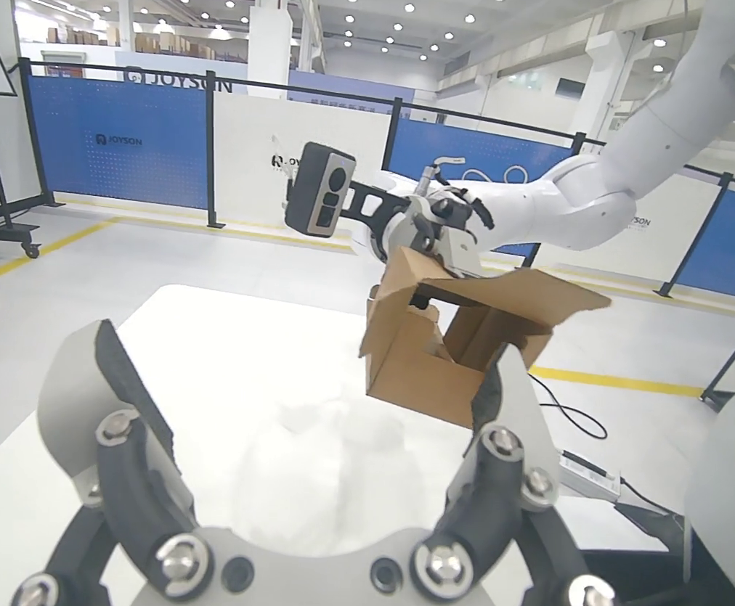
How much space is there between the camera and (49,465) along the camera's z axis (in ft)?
0.917

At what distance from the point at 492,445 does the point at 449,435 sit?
0.426 metres

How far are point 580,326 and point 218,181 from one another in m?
3.029

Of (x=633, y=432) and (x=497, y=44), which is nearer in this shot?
(x=633, y=432)

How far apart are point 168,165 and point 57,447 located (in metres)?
3.411

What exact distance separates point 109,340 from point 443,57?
23.196 ft

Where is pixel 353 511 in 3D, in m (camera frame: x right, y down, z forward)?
(-0.013, 0.211, 0.336)

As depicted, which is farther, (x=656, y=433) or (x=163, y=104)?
(x=163, y=104)

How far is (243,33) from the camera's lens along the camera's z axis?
14.257 feet

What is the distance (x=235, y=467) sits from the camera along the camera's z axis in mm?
343

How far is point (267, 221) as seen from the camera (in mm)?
3121

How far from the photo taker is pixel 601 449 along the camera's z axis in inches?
57.17

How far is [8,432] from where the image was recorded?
2.839 feet

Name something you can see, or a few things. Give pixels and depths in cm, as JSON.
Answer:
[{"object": "carton", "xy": [425, 368], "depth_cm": 20.7}]

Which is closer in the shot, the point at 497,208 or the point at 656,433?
the point at 497,208

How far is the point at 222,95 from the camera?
2630mm

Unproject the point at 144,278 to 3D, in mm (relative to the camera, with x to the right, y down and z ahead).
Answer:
(-1329, -157, 1929)

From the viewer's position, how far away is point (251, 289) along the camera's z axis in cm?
208.0
